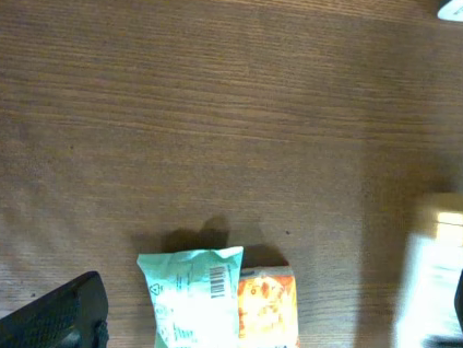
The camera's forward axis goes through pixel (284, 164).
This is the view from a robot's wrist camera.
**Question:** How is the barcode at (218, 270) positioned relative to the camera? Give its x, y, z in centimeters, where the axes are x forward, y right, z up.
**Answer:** (27.7, -5.2, -8.4)

